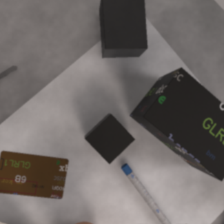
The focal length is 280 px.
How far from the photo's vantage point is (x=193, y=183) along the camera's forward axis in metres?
0.400

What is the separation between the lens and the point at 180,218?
39.8 cm

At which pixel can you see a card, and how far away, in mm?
(31,175), 377 mm

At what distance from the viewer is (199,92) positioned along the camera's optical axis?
0.996 ft

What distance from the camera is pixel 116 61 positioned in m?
0.389

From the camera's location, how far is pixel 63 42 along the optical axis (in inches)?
15.07

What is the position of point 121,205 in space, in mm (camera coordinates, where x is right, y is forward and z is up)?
(14, 390, -130)

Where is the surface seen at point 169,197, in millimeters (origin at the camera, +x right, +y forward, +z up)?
(83, 396, -123)

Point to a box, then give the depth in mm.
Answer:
(193, 123), 303 mm

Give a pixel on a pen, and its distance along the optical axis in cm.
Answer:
[148,198], 38.2 cm

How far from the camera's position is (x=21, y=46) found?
1.240ft

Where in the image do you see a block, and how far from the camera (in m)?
[123,25], 0.334 m

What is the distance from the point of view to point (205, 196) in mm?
401

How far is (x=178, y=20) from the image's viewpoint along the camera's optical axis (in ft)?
1.307

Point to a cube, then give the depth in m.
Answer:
[109,138], 0.344 m
